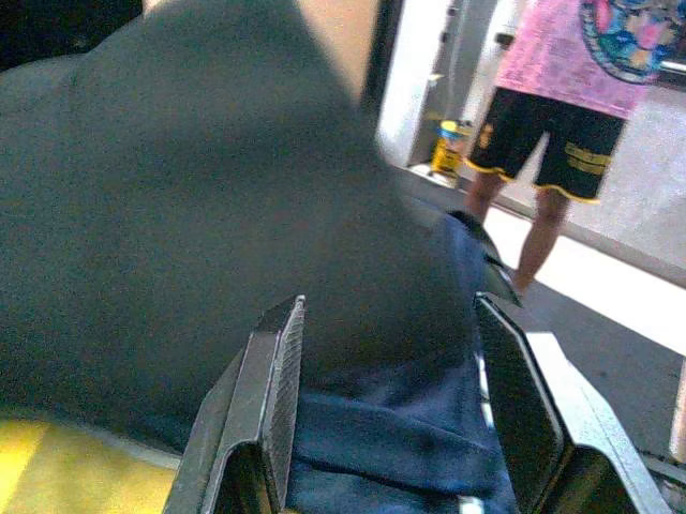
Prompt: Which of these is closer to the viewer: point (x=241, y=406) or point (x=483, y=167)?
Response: Point (x=241, y=406)

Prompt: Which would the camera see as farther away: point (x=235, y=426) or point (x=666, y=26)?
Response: Point (x=666, y=26)

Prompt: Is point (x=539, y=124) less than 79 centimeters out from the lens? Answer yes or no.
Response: No

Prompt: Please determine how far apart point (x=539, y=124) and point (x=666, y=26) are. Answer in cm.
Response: About 30.3 centimeters

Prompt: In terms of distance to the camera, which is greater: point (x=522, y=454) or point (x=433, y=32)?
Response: Point (x=433, y=32)

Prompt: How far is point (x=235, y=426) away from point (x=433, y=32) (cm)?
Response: About 110.2 centimeters

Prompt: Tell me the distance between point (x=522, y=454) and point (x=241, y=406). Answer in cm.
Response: About 5.3 centimeters

